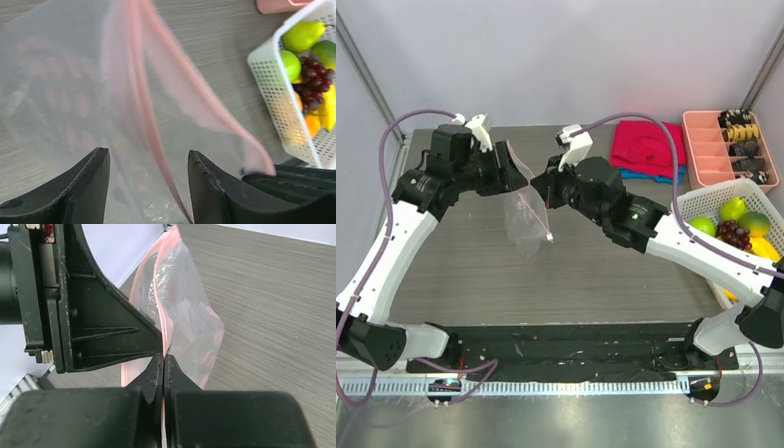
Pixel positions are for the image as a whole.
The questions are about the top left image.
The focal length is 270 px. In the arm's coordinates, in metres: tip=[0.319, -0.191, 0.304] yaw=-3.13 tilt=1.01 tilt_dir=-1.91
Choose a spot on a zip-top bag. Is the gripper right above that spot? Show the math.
Zip-top bag: pixel (52, 93)
Going straight down, the gripper lands at: (57, 140)
Error right in the image ≈ -0.008 m
Error up in the image ≈ 0.070 m
Image right, in the arm's axes = (cos(yaw), sin(yaw)) = (cos(-3.13), sin(-3.13)) = (-1.000, -0.012)
Image up, in the arm's axes = (-sin(yaw), cos(yaw)) = (0.012, -1.000)
Move = error right × image right + error up × image up = -0.008 × (-1.000, -0.012) + 0.070 × (0.012, -1.000) = (0.009, -0.070) m
Goal = tip + move = (0.319, -0.191) + (0.009, -0.070) = (0.328, -0.261) m
Length of the move = √(0.009² + (-0.070)²) = 0.071 m
Lined up (within 0.02 m)? 0.071 ≥ 0.02, so no
